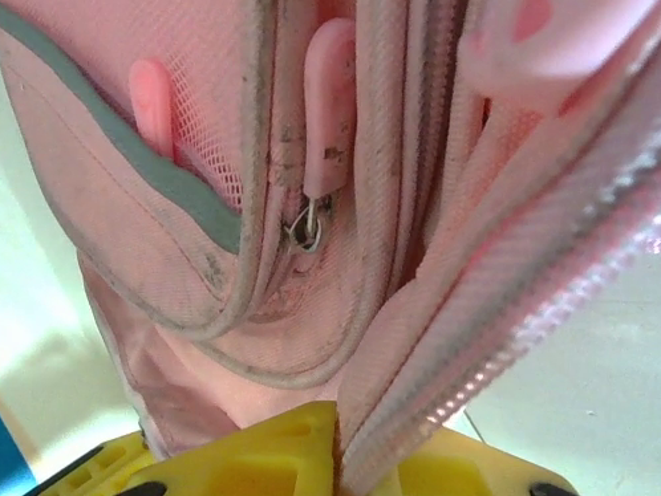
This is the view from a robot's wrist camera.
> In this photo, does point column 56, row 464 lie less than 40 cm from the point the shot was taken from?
no
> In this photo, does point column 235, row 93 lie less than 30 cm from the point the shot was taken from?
yes
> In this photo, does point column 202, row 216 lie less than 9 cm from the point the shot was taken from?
no
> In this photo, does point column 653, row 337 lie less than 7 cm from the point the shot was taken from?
no
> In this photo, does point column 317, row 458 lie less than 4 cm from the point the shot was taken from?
no
